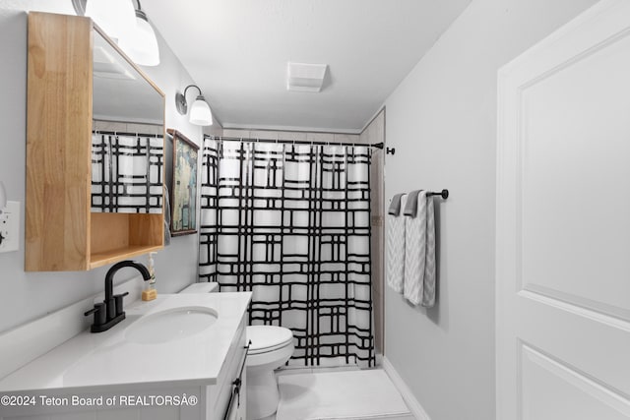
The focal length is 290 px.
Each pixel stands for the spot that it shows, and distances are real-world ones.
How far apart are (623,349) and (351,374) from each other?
2.04 metres

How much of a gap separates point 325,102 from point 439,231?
60.3 inches

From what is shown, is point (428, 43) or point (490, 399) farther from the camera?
point (428, 43)

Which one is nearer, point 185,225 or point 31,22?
point 31,22

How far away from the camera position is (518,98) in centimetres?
106

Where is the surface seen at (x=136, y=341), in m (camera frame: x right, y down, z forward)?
(-0.68, 0.50, 1.10)

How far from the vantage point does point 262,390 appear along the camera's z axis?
6.26ft

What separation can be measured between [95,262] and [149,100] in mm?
767

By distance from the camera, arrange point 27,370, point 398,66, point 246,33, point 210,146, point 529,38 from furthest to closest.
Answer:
point 210,146
point 398,66
point 246,33
point 529,38
point 27,370

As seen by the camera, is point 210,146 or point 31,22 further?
point 210,146

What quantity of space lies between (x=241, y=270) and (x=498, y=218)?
2.01 m

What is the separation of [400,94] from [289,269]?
1.70m

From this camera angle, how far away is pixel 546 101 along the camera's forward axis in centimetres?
94

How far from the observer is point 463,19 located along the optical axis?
55.8 inches

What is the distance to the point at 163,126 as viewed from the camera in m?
1.45

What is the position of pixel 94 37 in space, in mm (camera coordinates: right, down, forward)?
(-694, -541, 908)

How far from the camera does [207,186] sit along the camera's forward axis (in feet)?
8.02

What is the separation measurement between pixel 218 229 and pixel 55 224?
1.66m

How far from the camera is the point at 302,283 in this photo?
2.60m

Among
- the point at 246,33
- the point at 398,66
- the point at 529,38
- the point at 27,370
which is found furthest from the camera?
the point at 398,66

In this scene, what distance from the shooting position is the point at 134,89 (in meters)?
1.20

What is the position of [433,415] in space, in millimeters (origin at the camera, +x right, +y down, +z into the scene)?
(686, 1190, 1672)

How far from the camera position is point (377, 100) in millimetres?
2520
